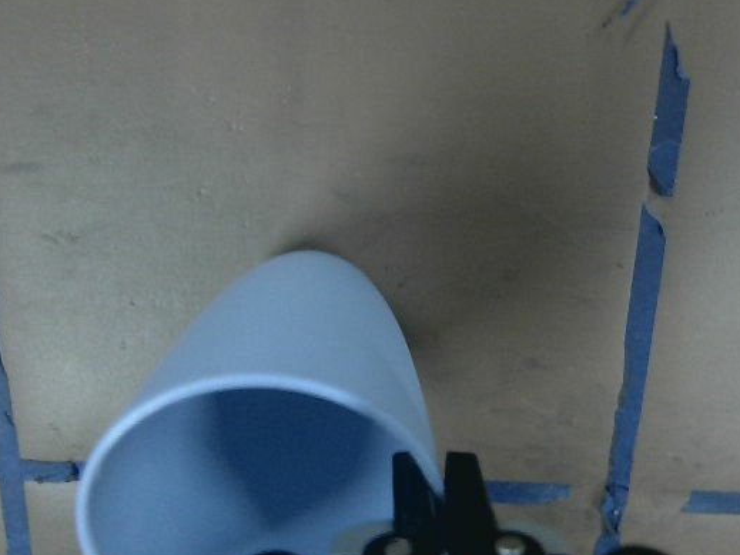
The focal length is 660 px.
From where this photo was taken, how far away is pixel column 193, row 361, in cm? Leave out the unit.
13.8

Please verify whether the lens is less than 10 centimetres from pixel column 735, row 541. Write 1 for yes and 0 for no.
0

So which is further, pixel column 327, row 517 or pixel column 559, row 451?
pixel column 559, row 451

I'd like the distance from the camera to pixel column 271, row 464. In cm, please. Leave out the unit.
19.4

